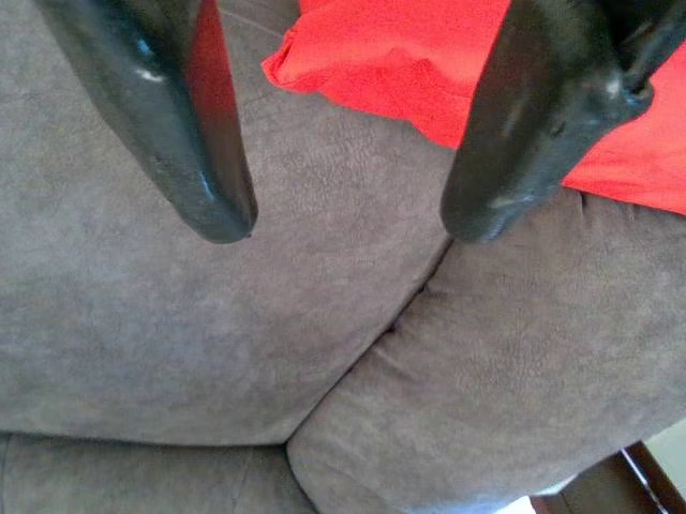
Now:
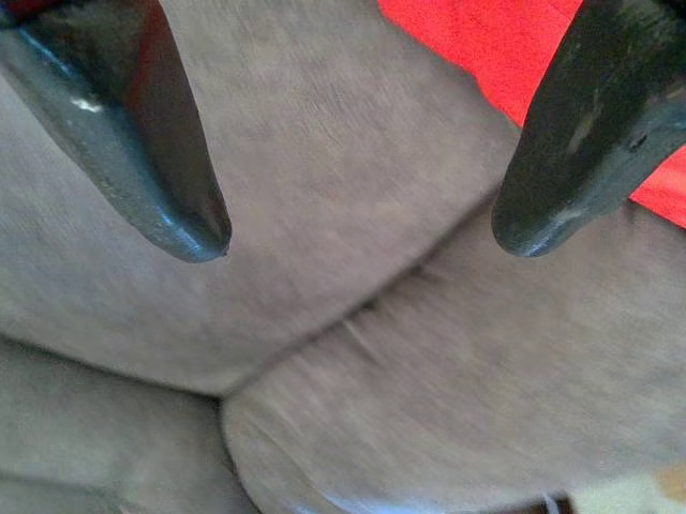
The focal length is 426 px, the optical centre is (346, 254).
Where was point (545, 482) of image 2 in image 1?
[592, 446]
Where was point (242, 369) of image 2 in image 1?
[297, 414]
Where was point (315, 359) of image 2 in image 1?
[358, 389]
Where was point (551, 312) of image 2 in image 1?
[544, 299]
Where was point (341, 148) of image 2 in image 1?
[330, 211]
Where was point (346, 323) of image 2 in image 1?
[377, 351]
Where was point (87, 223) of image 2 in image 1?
[138, 327]
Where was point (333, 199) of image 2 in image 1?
[335, 253]
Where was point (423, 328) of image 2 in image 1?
[443, 339]
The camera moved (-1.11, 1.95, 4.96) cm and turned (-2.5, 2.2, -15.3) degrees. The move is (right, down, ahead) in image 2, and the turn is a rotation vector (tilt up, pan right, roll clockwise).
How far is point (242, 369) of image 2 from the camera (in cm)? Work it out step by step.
In image 1: (297, 414)
Lens distortion: small
With the camera's turn undone = (297, 414) rotated by (2.5, -2.2, 15.3) degrees = (244, 374)
Disparity in y = 374 - 369 = 5 px, too small to triangulate
Depth ≈ 50.2 cm
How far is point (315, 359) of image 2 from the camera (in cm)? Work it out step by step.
In image 1: (358, 389)
Lens distortion: small
With the camera's turn undone = (358, 389) rotated by (2.5, -2.2, 15.3) degrees = (309, 365)
Disparity in x = 309 - 315 = -6 px, too small to triangulate
Depth ≈ 43.8 cm
